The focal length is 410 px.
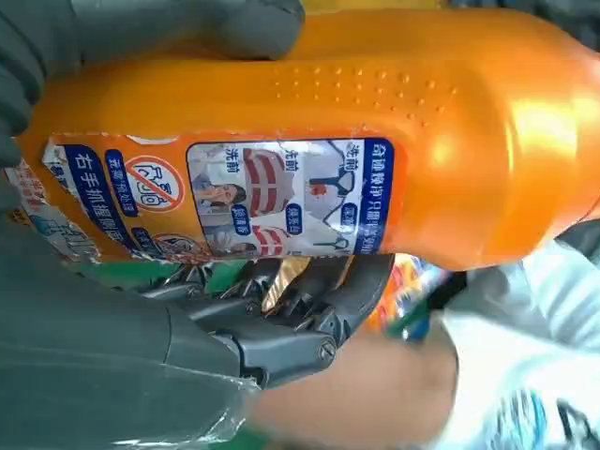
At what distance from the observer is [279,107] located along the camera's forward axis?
95 mm

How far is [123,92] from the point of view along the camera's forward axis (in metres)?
0.097

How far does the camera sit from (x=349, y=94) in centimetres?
9.4

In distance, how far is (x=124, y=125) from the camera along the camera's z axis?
0.097 meters
